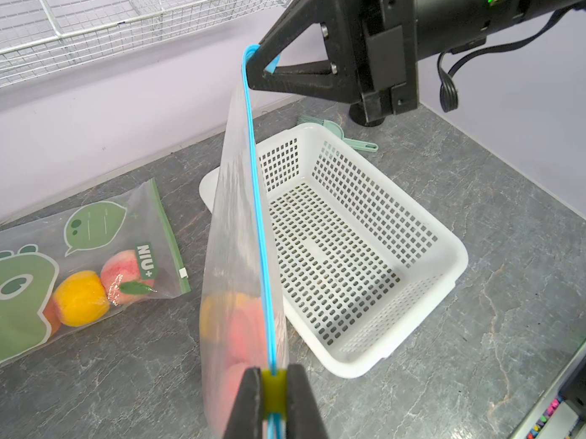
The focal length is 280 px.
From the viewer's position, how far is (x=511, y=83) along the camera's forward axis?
0.640 meters

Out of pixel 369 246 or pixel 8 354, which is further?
pixel 369 246

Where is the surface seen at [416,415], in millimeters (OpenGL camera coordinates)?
(165, -248, -400)

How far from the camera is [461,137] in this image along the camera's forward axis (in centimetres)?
72.7

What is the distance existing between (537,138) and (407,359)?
0.527 metres

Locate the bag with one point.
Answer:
[236, 245]

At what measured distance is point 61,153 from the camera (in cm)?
51.6

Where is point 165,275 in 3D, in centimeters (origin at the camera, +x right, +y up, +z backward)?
(-19.2, -7.9, -40.7)

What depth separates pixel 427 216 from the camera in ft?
1.471

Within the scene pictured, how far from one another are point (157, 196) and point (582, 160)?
2.652 ft

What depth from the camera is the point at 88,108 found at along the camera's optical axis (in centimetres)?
49.9

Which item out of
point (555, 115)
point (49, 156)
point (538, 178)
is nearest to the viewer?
point (49, 156)

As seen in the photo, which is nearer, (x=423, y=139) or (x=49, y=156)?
(x=49, y=156)

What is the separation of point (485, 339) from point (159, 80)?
2.349 ft

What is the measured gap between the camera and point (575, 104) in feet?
1.898

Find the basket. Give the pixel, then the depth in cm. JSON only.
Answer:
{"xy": [457, 254], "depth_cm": 41.8}

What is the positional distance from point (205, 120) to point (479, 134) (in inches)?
25.76

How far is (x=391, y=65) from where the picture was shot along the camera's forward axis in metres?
0.144

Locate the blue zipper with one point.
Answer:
(259, 219)

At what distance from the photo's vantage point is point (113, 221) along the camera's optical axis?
1.521ft
